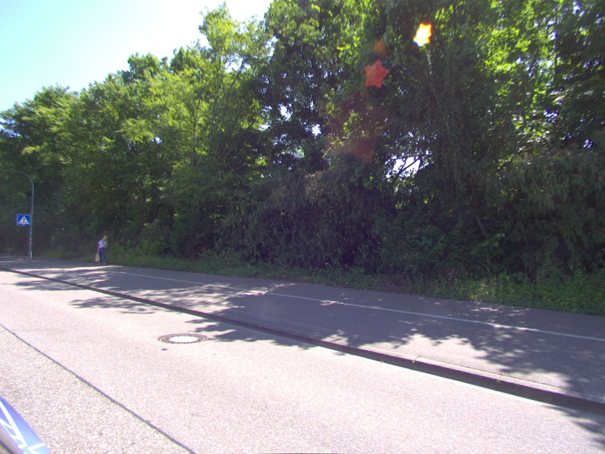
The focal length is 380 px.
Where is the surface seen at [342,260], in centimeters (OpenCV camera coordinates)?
(140, 113, 1306)

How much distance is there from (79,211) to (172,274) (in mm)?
16987

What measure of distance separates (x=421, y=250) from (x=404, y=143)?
3.69 metres

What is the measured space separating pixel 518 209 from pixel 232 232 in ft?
38.2

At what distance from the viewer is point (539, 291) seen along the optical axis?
806 centimetres

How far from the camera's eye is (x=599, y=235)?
25.9 feet

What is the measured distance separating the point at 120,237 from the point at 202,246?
9.33 m

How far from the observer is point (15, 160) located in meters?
28.9

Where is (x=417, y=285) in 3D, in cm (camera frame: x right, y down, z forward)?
(309, 151, 1011)

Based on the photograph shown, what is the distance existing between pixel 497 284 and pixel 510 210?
247 cm

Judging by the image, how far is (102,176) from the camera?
76.4 feet

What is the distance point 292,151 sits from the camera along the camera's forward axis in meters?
23.9

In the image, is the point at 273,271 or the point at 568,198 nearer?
the point at 568,198

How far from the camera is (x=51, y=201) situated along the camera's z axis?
31.2 m

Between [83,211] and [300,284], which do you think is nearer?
[300,284]

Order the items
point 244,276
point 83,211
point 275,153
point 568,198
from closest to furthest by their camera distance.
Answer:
point 568,198, point 244,276, point 275,153, point 83,211

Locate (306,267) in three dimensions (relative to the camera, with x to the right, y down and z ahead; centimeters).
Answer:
(16, 146, 1402)

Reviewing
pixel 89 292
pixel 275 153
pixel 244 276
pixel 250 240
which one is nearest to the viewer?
pixel 89 292

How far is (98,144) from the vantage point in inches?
873

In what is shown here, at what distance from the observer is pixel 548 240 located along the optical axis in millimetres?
9237

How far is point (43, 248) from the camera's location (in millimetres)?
35918

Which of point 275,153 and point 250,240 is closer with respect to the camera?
point 250,240

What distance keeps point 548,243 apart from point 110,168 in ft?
83.4
